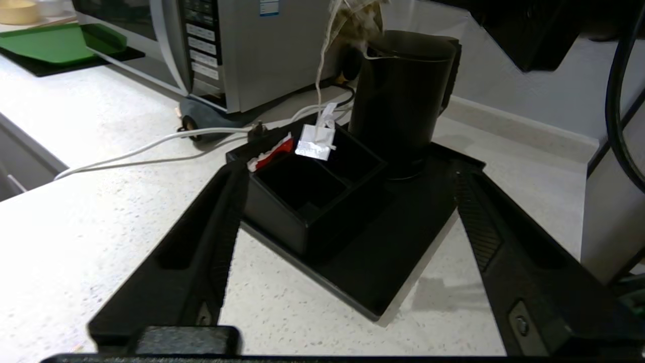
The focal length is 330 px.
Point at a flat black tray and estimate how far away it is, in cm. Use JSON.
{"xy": [402, 261], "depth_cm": 36.0}
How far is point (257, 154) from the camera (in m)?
0.37
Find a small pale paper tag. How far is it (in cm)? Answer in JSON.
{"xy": [315, 141], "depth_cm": 40.6}
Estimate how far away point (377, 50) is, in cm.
40.6
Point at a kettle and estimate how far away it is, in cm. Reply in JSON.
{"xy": [402, 101], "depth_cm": 42.2}
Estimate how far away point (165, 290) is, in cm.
7.4
